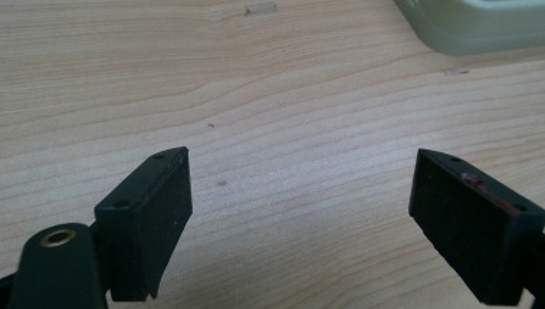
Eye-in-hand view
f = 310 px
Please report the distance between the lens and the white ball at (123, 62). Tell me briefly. I can't see the white ball here.
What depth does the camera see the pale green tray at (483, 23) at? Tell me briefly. From the lens, the pale green tray at (483, 23) is about 17.6cm away.
